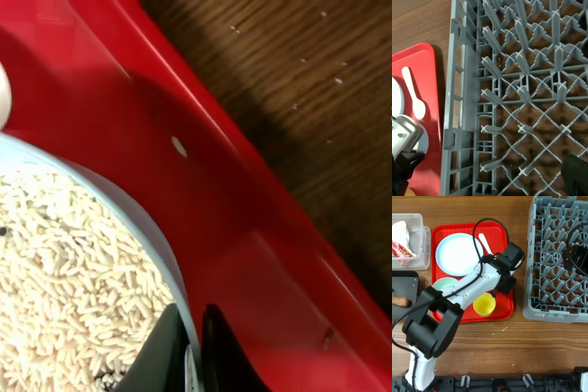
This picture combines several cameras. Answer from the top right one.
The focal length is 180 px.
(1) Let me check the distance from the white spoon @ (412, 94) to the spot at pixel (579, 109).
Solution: 35 centimeters
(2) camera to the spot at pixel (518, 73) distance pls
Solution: 32 centimeters from the camera.
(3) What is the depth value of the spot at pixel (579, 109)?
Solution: About 29 centimeters from the camera.
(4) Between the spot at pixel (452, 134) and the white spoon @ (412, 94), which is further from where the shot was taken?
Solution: Farther: the white spoon @ (412, 94)
